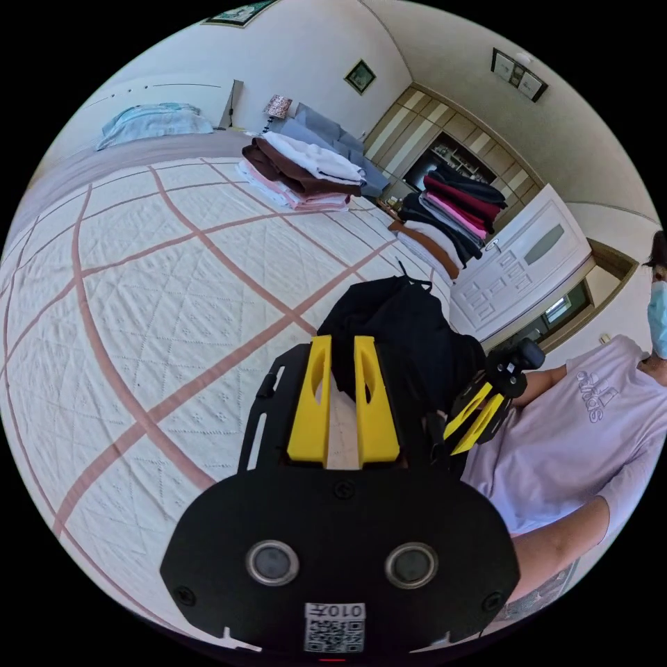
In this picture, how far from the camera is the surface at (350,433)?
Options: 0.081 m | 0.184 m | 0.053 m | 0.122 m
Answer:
0.184 m
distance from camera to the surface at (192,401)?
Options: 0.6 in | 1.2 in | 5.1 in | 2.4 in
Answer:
5.1 in
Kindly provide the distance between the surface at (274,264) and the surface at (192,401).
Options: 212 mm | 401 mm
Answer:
212 mm
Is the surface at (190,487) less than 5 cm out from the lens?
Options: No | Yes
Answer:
No
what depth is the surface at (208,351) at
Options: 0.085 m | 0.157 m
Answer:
0.157 m
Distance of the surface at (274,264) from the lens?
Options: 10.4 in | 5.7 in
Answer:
10.4 in
